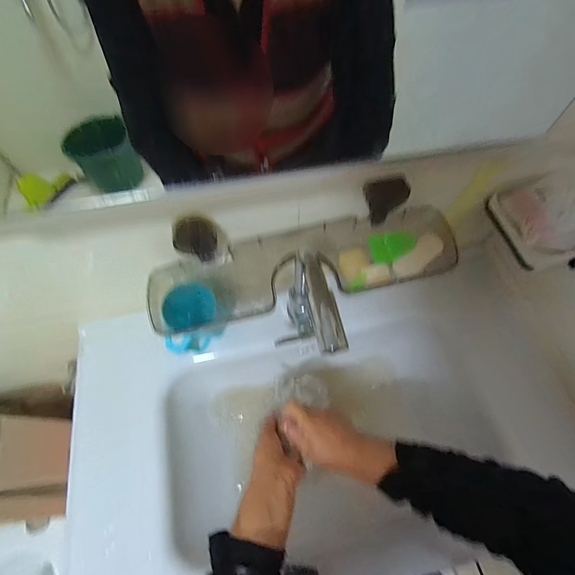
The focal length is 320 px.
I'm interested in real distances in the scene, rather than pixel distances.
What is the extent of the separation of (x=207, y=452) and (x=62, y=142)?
2.648 m

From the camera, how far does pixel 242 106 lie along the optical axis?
20.77 inches

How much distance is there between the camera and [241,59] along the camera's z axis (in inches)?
18.95

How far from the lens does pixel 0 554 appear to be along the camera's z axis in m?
0.867

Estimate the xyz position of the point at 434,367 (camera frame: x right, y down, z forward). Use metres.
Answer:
(0.285, 0.155, 0.611)

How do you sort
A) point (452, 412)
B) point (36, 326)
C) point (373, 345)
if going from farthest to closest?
point (36, 326), point (373, 345), point (452, 412)

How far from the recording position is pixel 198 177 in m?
0.608

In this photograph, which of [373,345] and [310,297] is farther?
[373,345]

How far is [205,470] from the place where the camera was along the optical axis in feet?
1.761

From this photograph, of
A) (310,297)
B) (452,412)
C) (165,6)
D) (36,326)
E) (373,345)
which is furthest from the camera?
(36,326)

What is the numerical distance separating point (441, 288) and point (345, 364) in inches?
9.67

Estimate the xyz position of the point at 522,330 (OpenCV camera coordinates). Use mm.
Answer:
(431, 81, 581)

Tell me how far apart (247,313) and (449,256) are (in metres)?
0.315

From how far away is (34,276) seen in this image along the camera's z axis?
92.0 centimetres

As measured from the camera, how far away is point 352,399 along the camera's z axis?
637 mm

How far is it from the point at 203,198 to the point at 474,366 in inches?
23.25

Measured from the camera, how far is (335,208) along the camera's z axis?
1.708 feet

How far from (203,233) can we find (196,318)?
127 mm

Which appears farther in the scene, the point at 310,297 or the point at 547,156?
the point at 547,156

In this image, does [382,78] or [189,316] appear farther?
[382,78]

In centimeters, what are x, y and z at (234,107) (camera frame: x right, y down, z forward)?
(-8.9, -30.2, 53.4)

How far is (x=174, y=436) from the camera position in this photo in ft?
1.725

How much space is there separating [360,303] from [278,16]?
0.498m
